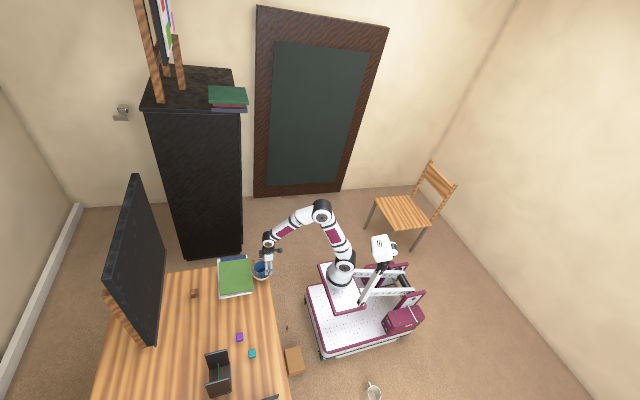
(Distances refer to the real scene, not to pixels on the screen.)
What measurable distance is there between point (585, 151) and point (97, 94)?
150.61 inches

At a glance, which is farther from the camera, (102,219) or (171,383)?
(102,219)

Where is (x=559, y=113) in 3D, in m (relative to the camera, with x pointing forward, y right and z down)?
(2.247, 2.029, -0.733)

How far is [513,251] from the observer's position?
8.855ft

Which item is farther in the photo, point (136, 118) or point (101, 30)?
point (136, 118)

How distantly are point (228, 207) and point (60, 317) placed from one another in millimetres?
1409

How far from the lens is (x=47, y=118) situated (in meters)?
2.029

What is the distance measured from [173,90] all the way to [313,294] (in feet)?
5.711

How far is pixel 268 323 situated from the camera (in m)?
1.422

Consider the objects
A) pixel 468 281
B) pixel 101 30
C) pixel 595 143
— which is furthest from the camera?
pixel 468 281

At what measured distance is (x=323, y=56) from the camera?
7.232 feet

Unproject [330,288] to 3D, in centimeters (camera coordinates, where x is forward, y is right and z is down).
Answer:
(160.6, 6.4, 53.6)

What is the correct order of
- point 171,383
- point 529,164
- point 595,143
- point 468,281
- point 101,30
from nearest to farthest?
point 171,383
point 101,30
point 595,143
point 529,164
point 468,281

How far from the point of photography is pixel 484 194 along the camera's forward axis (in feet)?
9.683

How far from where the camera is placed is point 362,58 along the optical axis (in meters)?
2.313

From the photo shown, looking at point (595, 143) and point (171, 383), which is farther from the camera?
point (595, 143)

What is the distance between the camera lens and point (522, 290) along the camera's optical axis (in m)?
2.645

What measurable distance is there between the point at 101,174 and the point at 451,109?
3.768m

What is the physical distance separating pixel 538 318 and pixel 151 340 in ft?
10.407

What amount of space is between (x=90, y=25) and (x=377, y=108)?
2.408 meters

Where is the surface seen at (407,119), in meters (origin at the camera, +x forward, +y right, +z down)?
(3.085, 1.018, -0.936)

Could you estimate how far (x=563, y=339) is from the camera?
2.346 m

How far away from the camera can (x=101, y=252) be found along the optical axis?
2.328 metres
